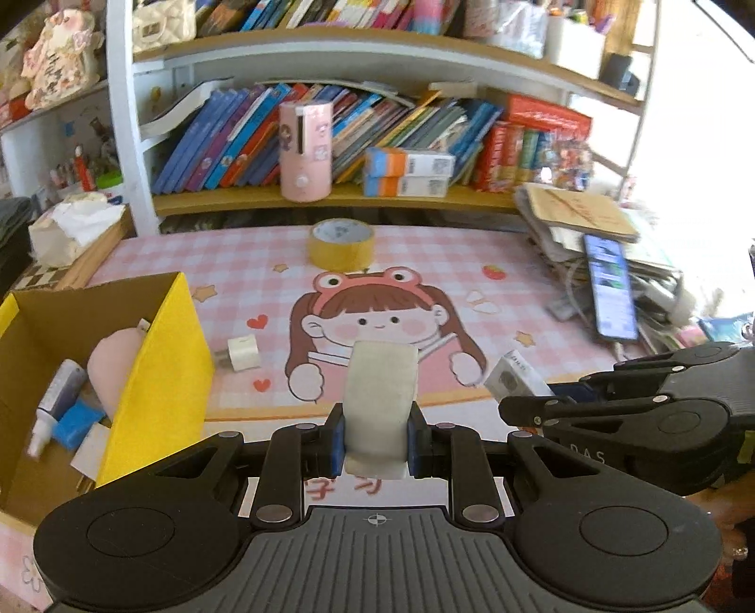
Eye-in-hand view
**Which direction, right or left, would a robot push the yellow box seen at 157,376 to get it to the white sponge?**
Right.

**Would a robot that picked up the white sponge and carried it to the yellow box seen at 157,376 need to move it farther from the camera or closer to the camera?**
Farther.

**If the fingers spread to 2 inches, is the white sponge too wide for them?**
No.

